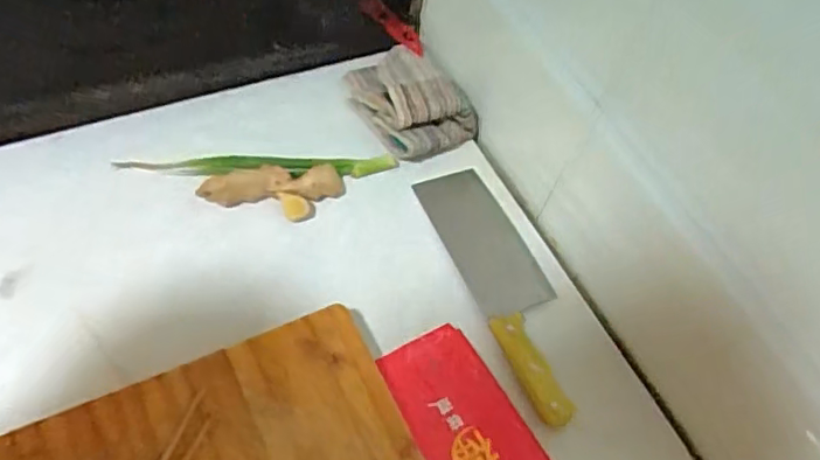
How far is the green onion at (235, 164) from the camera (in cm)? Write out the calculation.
Endpoints: (112, 164), (396, 167)
Physical size ≈ 29.8 cm
Size in the image = sqrt((396 - 112)^2 + (167 - 164)^2) = 284 px
Focal length ≈ 690 px
Distance from the camera = focal length * physical size / size in the image = 690 * 29.8 / 284 = 72.4 cm
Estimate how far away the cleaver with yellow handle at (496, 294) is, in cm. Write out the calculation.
Endpoints: (442, 176), (573, 416)
Physical size ≈ 27.3 cm
Size in the image = sqrt((573 - 442)^2 + (416 - 176)^2) = 273 px
Distance from the camera = focal length * physical size / size in the image = 690 * 27.3 / 273 = 69.0 cm
